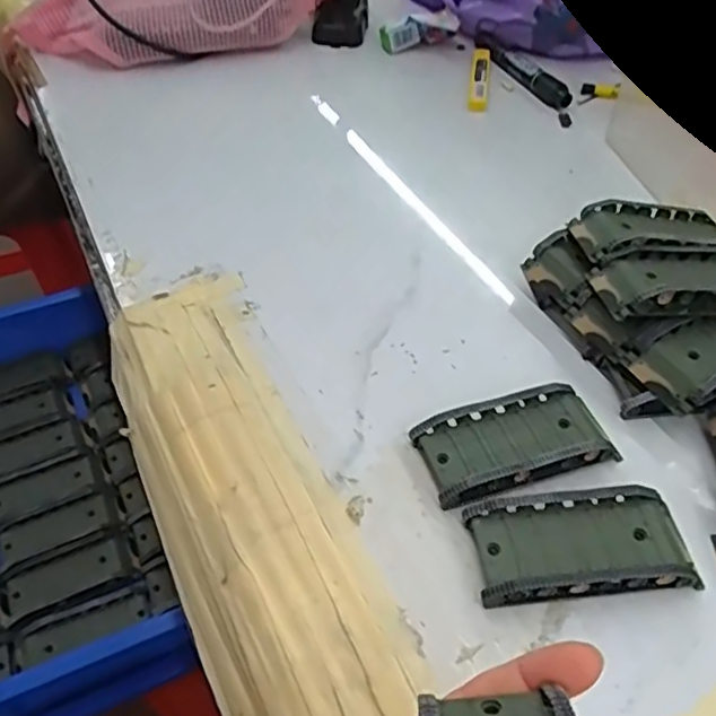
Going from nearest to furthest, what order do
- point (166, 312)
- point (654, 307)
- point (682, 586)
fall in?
point (682, 586) < point (654, 307) < point (166, 312)

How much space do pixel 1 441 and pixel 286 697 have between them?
456 mm

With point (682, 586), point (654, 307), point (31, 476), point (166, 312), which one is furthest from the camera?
point (31, 476)

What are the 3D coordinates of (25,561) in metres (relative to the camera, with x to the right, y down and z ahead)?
(-0.262, 0.161, 0.526)

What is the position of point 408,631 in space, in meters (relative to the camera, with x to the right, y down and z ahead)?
(0.021, 0.113, 0.276)

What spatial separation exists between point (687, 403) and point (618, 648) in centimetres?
12.8

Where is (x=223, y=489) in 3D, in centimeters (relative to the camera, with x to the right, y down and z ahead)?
(-6.3, 6.1, 31.0)

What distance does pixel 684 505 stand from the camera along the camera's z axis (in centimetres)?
32.0

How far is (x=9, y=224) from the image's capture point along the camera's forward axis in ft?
3.197

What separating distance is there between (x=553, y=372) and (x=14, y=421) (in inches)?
19.25

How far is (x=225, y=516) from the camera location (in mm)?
301

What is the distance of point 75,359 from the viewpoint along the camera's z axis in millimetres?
661

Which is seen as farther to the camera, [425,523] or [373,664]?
[425,523]

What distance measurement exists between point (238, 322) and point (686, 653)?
0.907 ft

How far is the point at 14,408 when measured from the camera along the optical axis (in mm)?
624

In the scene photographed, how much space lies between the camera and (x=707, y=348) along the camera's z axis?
13.74 inches

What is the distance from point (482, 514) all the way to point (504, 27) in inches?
20.83

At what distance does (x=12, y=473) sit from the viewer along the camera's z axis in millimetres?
578

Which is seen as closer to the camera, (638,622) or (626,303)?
(638,622)

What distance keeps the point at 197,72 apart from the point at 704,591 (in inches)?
22.86

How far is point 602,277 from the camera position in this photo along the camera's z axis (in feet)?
1.217

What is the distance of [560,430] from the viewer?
13.09 inches

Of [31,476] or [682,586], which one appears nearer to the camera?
[682,586]
